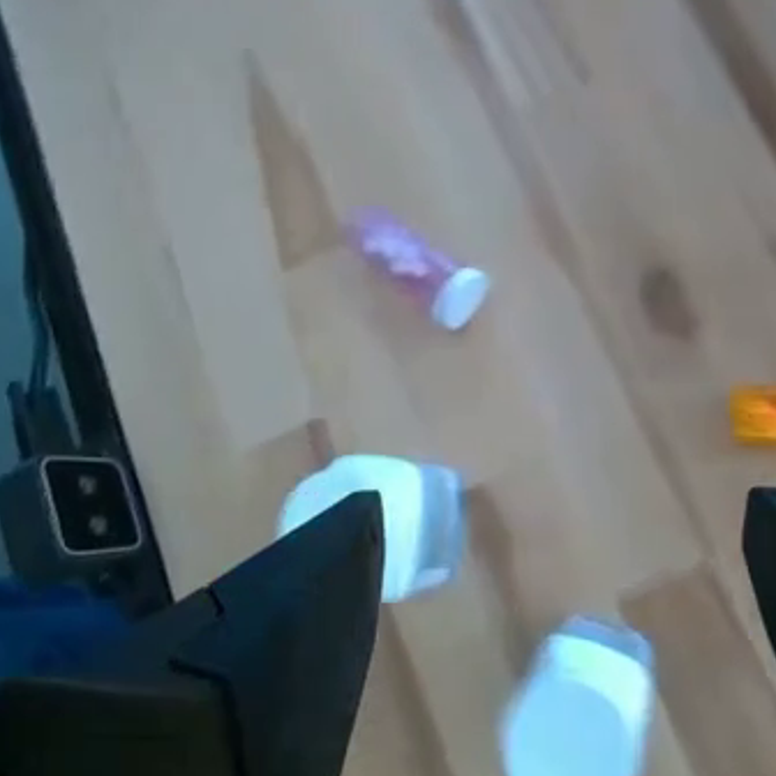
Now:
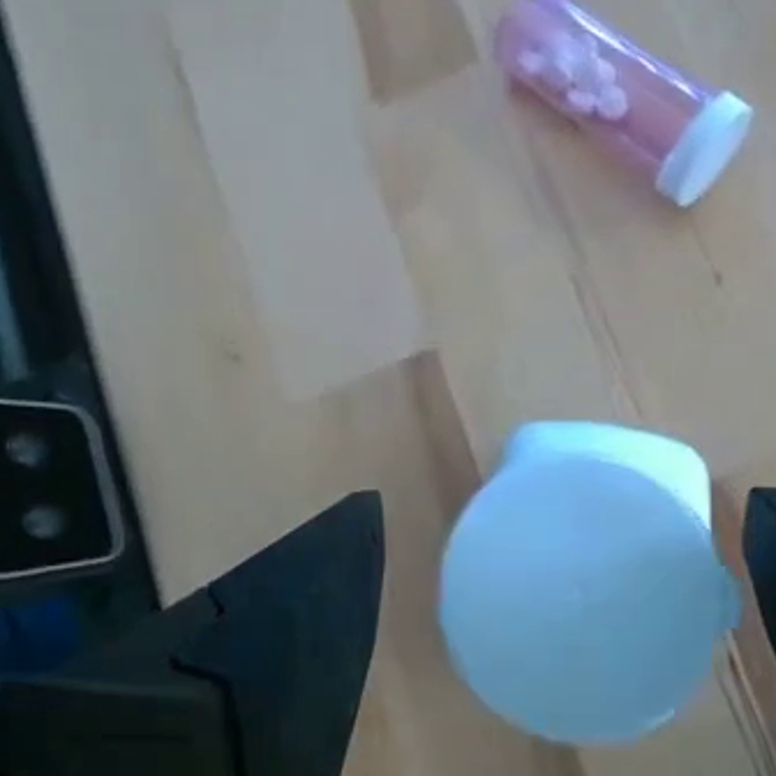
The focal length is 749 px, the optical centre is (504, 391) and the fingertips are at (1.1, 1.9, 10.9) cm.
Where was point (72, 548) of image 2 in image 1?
[115, 540]
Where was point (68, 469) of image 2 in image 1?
[108, 495]
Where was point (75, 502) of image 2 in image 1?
[114, 513]
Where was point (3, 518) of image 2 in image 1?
[77, 524]
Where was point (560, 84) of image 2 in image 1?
[386, 258]
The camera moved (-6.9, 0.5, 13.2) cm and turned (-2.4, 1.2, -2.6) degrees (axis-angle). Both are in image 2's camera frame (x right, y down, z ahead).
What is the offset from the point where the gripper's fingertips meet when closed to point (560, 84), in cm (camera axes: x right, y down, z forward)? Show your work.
In image 1: (386, 258)
Lens distortion: small
Corrected for the turn = (386, 258) rotated by (2.4, -1.2, 2.6) degrees = (376, 219)
Parallax in x = 376 - 560 = -184 px
Pixels from centre = 376 - 504 = -128 px
Depth = (focal length * move right - pixels from centre * move ahead) / parallax = (749 * (-6.9) - (-128) * 13.2) / (-184) = (-5168.1 - (-1689.6)) / (-184) = -3478.5 / (-184) = 18.9 cm
Right of the camera = (x - centre x) * depth / focal length = (560 - 504) * 18.9 / 749 = 1.4 cm
Down from the camera = (y - centre y) * depth / focal length = (84 - 391) * 18.9 / 749 = -7.7 cm
Offset = (right, down, depth) - fingertips = (1.4, -7.7, 18.9) - (1.1, 1.9, 10.9) = (0.3, -9.6, 8.0) cm
Would closing now pinch that exact spot? no
